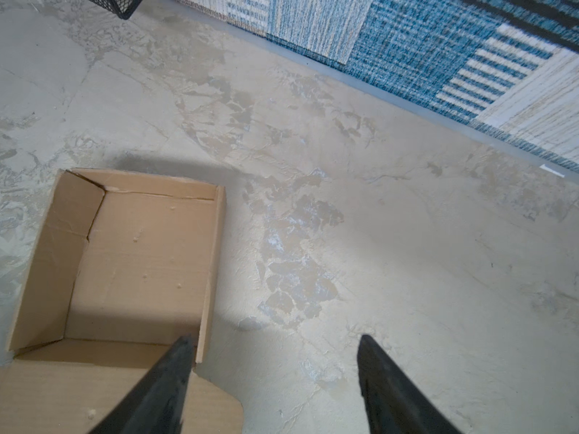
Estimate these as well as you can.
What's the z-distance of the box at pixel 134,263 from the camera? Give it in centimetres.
26 cm
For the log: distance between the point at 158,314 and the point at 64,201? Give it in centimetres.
14 cm
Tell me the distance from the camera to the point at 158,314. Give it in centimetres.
25 cm
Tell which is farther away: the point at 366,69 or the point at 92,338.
The point at 366,69
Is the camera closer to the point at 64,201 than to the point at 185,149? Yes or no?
Yes
